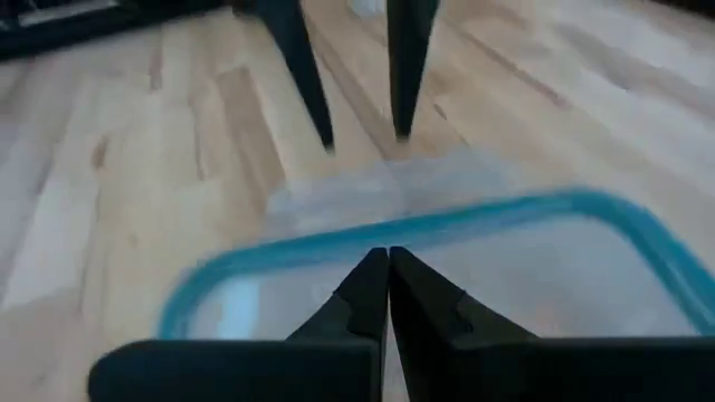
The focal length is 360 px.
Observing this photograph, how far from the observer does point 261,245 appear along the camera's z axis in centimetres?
21.2

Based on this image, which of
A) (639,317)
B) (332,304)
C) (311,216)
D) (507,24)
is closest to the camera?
(332,304)

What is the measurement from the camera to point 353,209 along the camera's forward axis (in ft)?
0.732

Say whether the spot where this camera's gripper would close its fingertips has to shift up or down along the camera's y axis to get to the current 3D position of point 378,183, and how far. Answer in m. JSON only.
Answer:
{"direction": "up", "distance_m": 0.031}

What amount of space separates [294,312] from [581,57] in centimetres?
31.1

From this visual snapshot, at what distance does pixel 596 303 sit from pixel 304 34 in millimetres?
166

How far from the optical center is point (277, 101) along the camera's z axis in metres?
0.318

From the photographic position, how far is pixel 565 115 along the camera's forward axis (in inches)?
10.12

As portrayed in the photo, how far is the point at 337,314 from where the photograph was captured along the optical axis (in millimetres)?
65

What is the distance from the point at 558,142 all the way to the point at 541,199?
0.057m

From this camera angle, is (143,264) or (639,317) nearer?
(639,317)

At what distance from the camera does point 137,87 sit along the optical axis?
0.369 metres

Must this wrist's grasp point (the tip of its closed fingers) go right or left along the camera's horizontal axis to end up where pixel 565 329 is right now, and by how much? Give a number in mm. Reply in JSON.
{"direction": "right", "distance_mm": 79}

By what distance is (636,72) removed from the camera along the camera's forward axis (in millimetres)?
281

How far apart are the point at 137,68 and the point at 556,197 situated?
43.2 centimetres

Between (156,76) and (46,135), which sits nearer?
(46,135)

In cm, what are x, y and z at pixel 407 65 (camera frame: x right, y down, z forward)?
(1.8, -4.9, 12.8)

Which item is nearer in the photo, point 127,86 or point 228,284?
point 228,284

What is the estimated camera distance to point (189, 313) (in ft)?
0.611

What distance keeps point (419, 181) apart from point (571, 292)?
10.4cm

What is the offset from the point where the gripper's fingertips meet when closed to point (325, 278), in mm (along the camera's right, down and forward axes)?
(-27, 21, 81)

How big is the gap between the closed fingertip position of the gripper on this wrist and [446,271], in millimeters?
85

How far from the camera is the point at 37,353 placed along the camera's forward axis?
184 millimetres

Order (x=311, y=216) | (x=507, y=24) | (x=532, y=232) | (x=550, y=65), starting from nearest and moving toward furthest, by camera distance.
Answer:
(x=532, y=232) < (x=311, y=216) < (x=550, y=65) < (x=507, y=24)

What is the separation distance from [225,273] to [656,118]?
0.967ft

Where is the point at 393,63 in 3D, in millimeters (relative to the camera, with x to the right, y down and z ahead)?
(13, -50, 130)

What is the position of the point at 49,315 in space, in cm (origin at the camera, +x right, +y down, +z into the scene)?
(-17.0, 6.2, 19.9)
